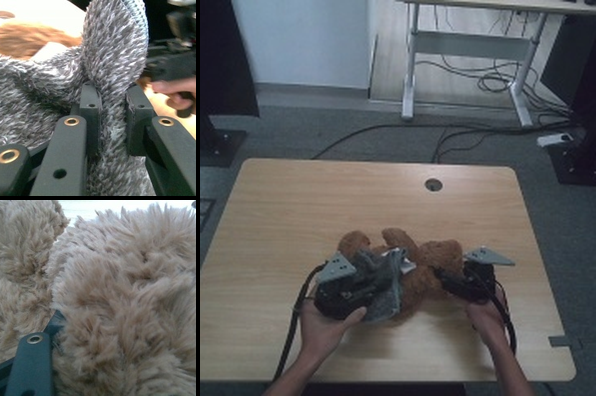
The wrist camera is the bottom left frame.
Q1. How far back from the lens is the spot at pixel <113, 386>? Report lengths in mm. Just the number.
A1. 64

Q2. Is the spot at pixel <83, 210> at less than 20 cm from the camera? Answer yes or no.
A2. No

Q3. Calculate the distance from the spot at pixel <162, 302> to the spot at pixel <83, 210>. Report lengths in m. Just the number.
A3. 0.374

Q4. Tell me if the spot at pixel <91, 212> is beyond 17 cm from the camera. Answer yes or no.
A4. Yes

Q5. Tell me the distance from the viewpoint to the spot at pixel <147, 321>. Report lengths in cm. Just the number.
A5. 6.6

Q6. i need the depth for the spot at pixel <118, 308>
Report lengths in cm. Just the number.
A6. 6.8

